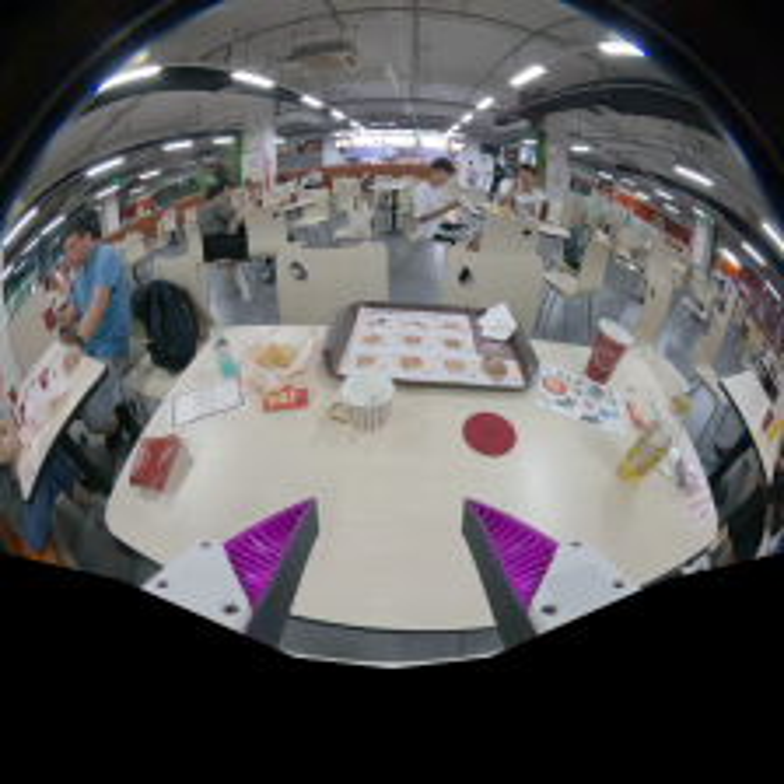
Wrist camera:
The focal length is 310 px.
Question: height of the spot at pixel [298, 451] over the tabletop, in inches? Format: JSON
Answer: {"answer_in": 0.0}

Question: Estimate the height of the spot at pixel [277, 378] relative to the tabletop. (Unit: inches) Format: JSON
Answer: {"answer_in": 1.1}

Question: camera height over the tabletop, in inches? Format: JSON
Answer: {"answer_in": 14.7}

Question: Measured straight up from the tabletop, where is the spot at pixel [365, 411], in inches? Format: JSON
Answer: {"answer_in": 1.8}

